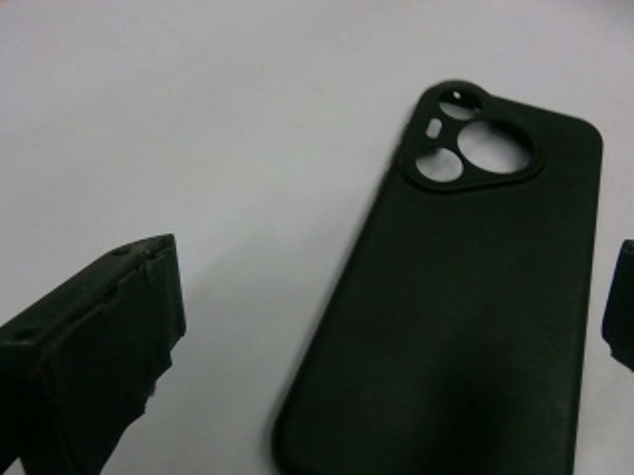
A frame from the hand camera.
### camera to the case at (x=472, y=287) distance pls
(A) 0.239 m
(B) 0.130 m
B

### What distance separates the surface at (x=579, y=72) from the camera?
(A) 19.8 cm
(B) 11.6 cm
A

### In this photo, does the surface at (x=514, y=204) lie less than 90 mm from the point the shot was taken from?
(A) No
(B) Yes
A

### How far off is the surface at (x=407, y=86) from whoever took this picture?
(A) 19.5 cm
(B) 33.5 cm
A

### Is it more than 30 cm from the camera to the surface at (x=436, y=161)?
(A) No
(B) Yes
A

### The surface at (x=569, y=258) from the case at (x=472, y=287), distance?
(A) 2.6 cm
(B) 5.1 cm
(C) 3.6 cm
C

